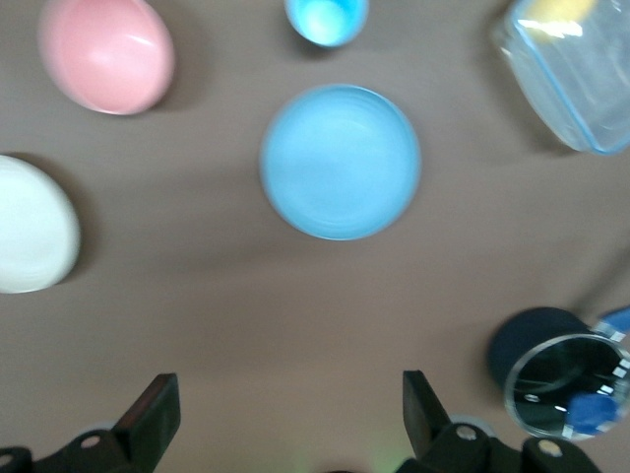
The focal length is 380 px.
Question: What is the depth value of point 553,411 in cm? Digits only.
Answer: 52.0

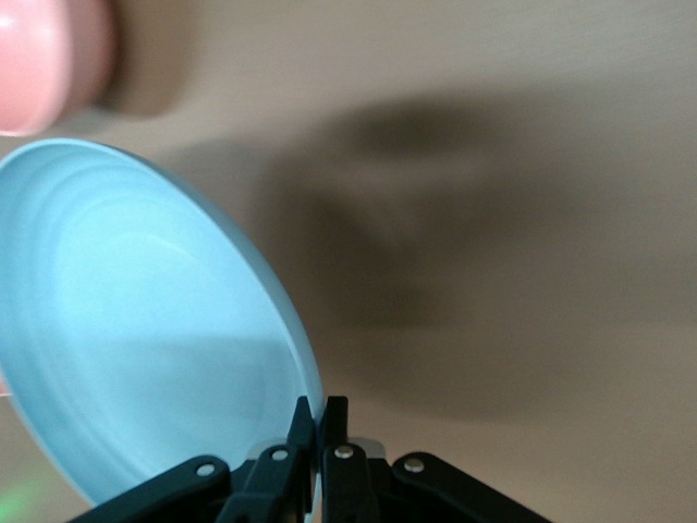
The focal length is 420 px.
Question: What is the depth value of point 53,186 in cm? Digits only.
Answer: 16.9

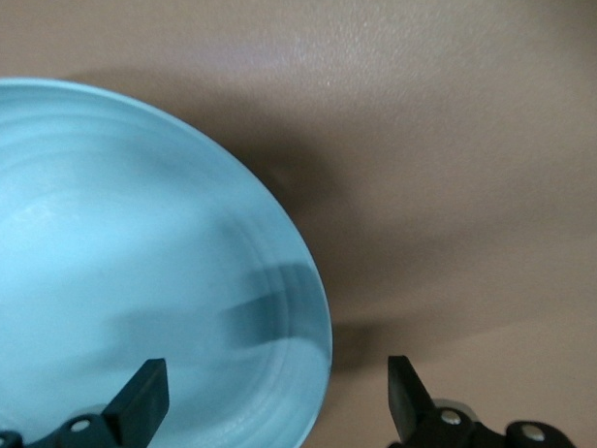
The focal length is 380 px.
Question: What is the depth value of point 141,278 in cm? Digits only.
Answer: 15.9

